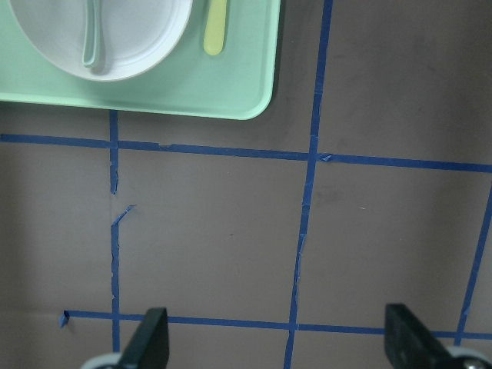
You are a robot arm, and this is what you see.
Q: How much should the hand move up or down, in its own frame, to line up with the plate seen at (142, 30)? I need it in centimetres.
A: 20.7 up
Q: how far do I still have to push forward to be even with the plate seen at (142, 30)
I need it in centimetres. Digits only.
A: 26.2
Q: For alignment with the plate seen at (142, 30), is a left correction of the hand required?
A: Yep
